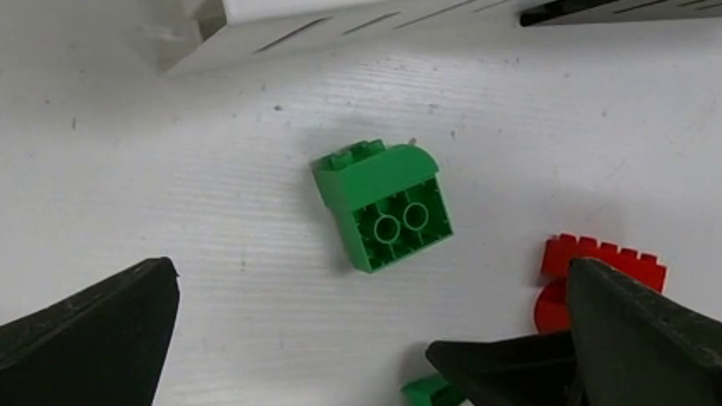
- Can you tell how far the larger green lego seen at (x=388, y=212) is from the camera?
[a] 0.311 m
[b] 0.437 m
[c] 0.615 m
[d] 0.221 m
- a
- Where is the larger green lego seen at (x=388, y=212) left-right relative to the gripper fingers, and how far, in m?
- right: 0.004 m
